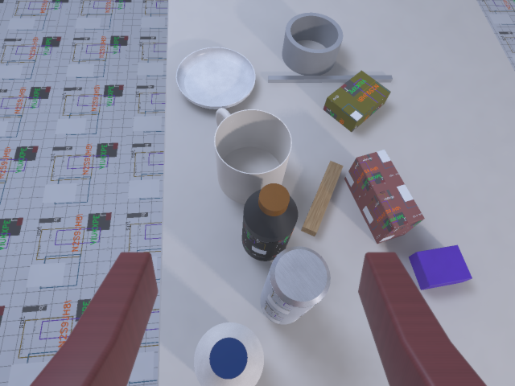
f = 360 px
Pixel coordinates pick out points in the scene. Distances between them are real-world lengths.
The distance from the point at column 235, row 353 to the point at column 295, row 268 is 8.3 cm.
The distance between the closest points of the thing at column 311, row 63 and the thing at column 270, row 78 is 0.6 cm.
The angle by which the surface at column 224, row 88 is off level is 0 deg.
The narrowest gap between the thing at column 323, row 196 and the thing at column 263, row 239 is 2.0 cm.
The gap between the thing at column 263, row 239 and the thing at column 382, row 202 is 10.7 cm.
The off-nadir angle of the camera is 26 deg.
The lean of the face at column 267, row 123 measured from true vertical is 0 deg.
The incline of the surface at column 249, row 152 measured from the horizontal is 0 deg.
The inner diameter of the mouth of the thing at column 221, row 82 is 11.9 cm.
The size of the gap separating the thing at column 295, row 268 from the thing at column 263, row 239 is 2.4 cm.
